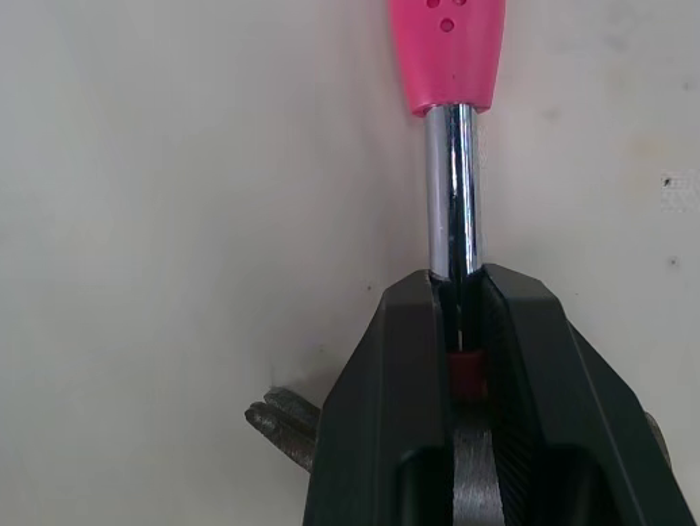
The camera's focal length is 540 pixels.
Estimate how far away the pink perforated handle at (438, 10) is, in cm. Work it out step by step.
Actual span ≈ 2.0 cm
Endpoints: (391, 12), (504, 9)
Span in the image = √((504 - 391)² + (12 - 9)²) = 113 px
Depth = focal length · actual span / span in the image = 540 · 2.0 / 113 = 9.6 cm
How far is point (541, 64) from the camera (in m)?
0.103
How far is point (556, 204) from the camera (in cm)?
10.2
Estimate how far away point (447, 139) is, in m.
0.094
